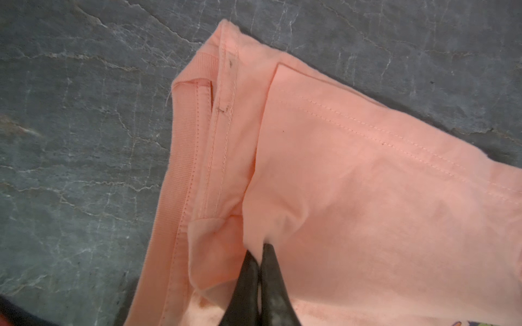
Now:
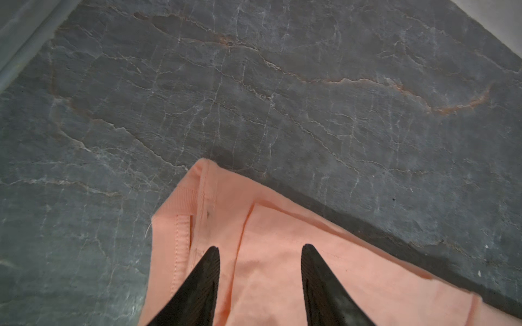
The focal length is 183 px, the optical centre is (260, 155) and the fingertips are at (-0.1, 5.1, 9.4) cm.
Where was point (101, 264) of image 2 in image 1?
[122, 136]
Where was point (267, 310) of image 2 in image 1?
[294, 185]
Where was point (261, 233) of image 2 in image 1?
[286, 98]
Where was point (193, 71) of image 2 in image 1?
out of view
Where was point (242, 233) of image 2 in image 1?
[265, 100]
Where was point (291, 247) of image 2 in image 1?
[319, 115]
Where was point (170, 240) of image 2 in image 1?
[190, 110]
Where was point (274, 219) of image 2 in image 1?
[300, 83]
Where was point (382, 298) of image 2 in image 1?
[428, 177]
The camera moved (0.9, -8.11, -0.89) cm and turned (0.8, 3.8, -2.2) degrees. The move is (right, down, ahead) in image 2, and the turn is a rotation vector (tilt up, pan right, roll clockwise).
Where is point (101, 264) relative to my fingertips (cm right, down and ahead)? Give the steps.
In image 1: (122, 136)
Lens distortion: small
Corrected for the turn = (122, 136) rotated by (-0.8, -3.8, 2.2) degrees = (103, 132)
Disparity in y = 132 - 264 = -132 px
Pixels from centre = 132 - 155 = -23 px
Depth = (focal length * move down - pixels from centre * move ahead) / disparity = (183 * (-8.11) - (-23) * (-0.89)) / (-132) = (-1484.13 - 20.47) / (-132) = -1504.6 / (-132) = 11.4 cm
Right of the camera: about -10.0 cm
Down from the camera: about 6.4 cm
Offset = (right, down, depth) - fingertips = (-10.0, 6.4, 11.4) - (-0.1, 5.1, 9.4) = (-9.9, 1.3, 2.0) cm
Between the fingers? no
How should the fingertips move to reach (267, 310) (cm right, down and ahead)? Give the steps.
In image 1: (294, 185)
Lens distortion: small
Corrected for the turn = (294, 185) rotated by (-0.8, -3.8, 2.2) degrees = (280, 188)
Disparity in y = 188 - 310 = -122 px
Pixels from centre = 188 - 155 = 33 px
Depth = (focal length * move down - pixels from centre * move ahead) / disparity = (183 * (-8.11) - 33 * (-0.89)) / (-122) = (-1484.13 - (-29.37)) / (-122) = -1454.76 / (-122) = 11.9 cm
Right of the camera: about 0.4 cm
Down from the camera: about 9.5 cm
Offset = (right, down, depth) - fingertips = (0.4, 9.5, 11.9) - (-0.1, 5.1, 9.4) = (0.5, 4.4, 2.5) cm
Between the fingers? no
